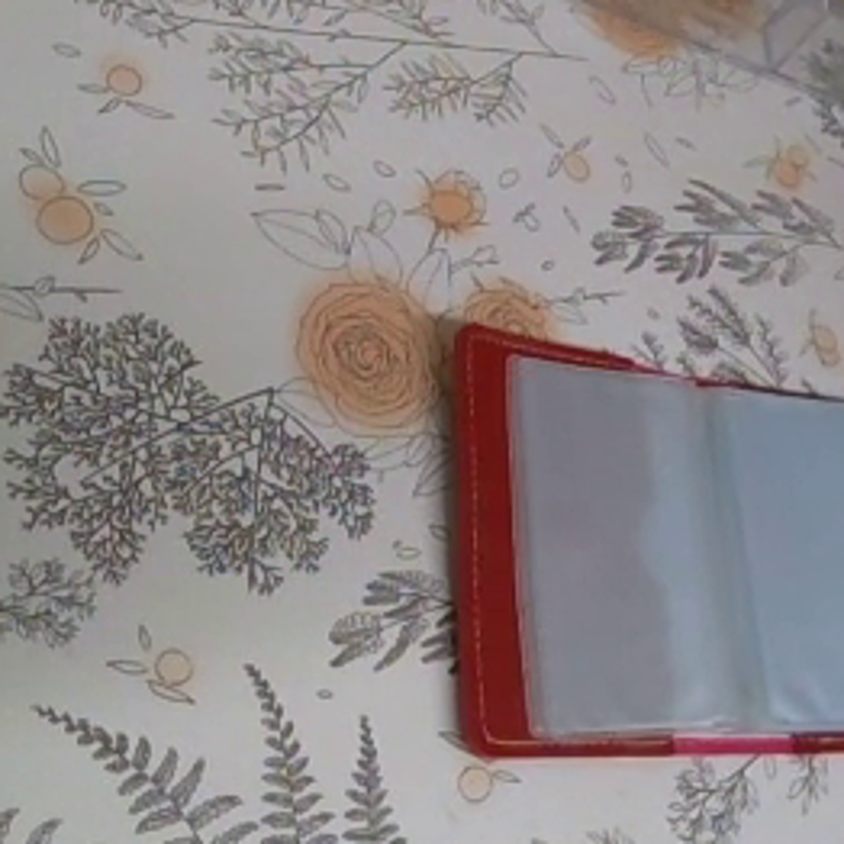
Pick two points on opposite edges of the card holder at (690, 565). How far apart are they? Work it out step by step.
Actual size ~ 10.0 cm
Edges: (769, 394), (769, 748)
Size in the image = 748 - 394 = 354 px
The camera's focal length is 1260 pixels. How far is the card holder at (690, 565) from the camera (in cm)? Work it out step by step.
Depth = focal length * actual size / size in the image = 1260 * 10.0 / 354 = 35.6 cm
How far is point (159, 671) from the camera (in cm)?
25.5
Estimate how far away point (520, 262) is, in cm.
34.6
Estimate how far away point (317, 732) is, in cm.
26.7
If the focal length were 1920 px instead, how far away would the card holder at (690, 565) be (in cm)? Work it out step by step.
Depth = focal length * actual size / size in the image = 1920 * 10.0 / 354 = 54.2 cm
